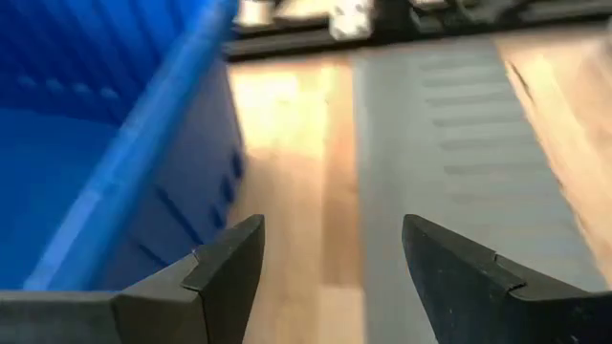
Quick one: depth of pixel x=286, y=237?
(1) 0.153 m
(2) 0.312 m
2

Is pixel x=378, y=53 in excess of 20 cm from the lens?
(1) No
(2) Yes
2

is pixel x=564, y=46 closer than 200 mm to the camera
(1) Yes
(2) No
2

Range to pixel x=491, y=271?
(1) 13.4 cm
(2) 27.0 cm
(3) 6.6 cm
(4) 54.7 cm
3

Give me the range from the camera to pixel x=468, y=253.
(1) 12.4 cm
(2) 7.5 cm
2

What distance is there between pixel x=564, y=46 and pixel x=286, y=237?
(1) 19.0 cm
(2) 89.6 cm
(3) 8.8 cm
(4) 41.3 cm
4

